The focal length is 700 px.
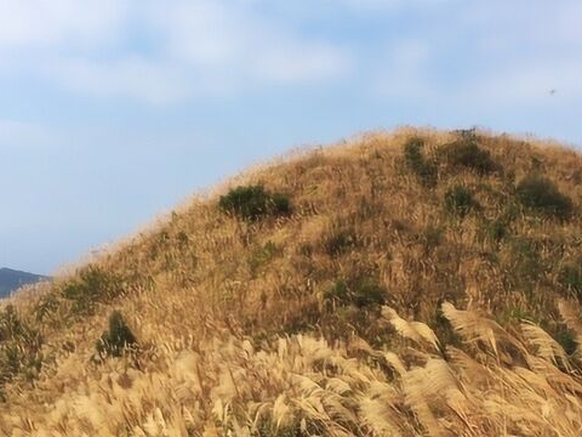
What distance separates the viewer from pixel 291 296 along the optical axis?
9.53 metres

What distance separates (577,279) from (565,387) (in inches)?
240

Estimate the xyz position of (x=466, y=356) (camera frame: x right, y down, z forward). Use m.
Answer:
(0.99, 0.78, 3.97)

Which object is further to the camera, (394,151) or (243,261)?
(394,151)

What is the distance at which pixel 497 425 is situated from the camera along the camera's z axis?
3850mm

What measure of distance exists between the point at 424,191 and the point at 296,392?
31.6 ft

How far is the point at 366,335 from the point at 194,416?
11.3 feet

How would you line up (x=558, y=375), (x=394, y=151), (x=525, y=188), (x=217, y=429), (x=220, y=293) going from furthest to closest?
(x=394, y=151) → (x=525, y=188) → (x=220, y=293) → (x=217, y=429) → (x=558, y=375)

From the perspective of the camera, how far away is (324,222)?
11914 millimetres

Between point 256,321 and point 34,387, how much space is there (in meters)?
2.96

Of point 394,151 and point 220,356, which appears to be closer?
point 220,356

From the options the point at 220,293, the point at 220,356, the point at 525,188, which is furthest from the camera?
the point at 525,188

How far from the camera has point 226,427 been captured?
4977 mm

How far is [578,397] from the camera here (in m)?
4.18

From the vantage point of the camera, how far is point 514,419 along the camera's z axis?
3689 millimetres

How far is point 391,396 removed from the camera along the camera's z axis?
14.2 ft

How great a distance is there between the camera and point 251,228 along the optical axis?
13.1 metres

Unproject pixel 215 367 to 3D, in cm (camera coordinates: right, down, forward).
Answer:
(-69, 134, 636)

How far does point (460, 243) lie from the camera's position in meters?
11.2

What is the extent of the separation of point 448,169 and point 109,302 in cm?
790

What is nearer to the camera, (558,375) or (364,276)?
(558,375)

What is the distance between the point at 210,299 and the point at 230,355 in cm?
316

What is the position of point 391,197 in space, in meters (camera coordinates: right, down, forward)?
(1.95, -0.41, 13.63)
